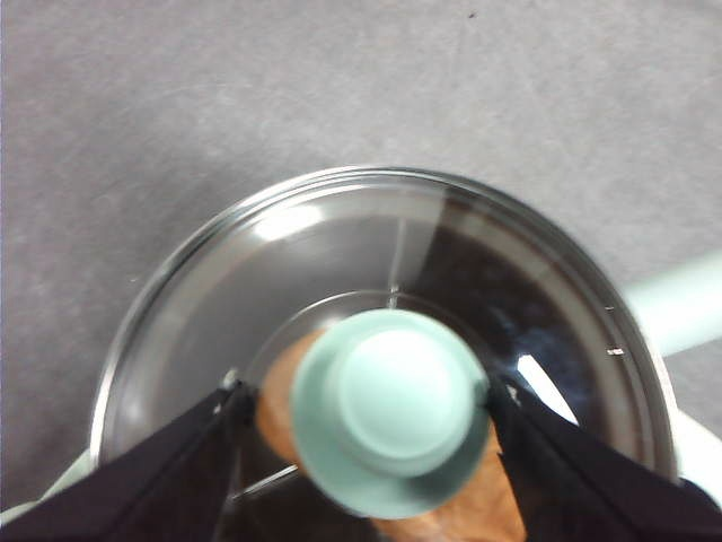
Moving the knob over to the orange-brown potato requires a horizontal shift in the frame to the left.
The depth of the orange-brown potato relative to the knob, from the camera's perspective: farther.
